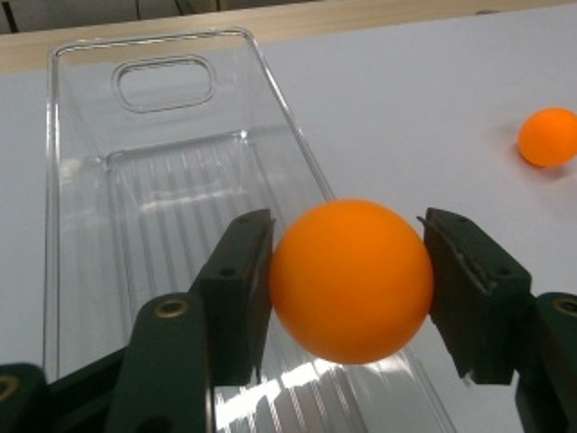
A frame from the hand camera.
<question>Which of the spot at (480, 177) and the spot at (62, 403) is at the greater distance from the camera? Reply in plain English.</question>
<answer>The spot at (480, 177) is the farther one.</answer>
<question>The spot at (543, 210): more than 10 cm from the lens or not? Return a boolean.</question>
<answer>true</answer>
<question>I'd like the distance from the camera to the spot at (141, 213). Measure in cm. Reply in plain English.</question>
<answer>Maybe 23.2 cm.</answer>
<question>How far does the camera sit from the spot at (51, 221) in cm? Reply in plain English.</question>
<answer>13.9 cm, roughly.</answer>
<question>I'd like the distance from the camera to the spot at (141, 94). Measure in cm. Reply in plain English.</question>
<answer>Around 29.4 cm.</answer>
<question>If I'm looking through this camera, how far away is the spot at (453, 291) in cm? Reply in plain English.</question>
<answer>Depth: 7.2 cm.</answer>
